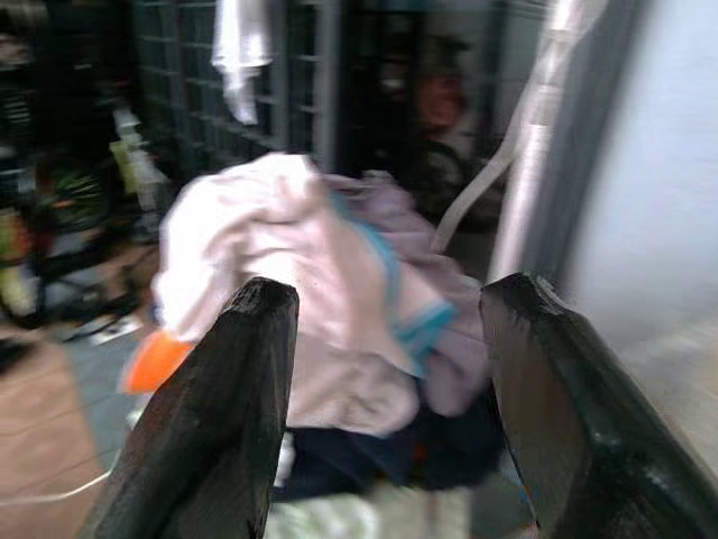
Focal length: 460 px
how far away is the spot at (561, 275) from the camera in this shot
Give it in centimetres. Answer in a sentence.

Measured from the camera, the spot at (561, 275) is 78.5 centimetres away.

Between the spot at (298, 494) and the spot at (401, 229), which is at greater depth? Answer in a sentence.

Of the spot at (298, 494) and the spot at (401, 229), the one sitting further away is the spot at (401, 229).

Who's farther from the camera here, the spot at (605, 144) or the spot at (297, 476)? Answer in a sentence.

Between the spot at (605, 144) and the spot at (297, 476), the object deeper in the scene is the spot at (605, 144).

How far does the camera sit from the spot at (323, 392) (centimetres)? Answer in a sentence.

In camera coordinates, the spot at (323, 392) has a depth of 30.1 centimetres.

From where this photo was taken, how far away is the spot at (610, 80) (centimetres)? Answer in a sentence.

Looking through the camera, the spot at (610, 80) is about 62.9 centimetres away.

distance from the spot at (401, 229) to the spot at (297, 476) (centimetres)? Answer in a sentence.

The distance separating the spot at (401, 229) and the spot at (297, 476) is roughly 20.2 centimetres.

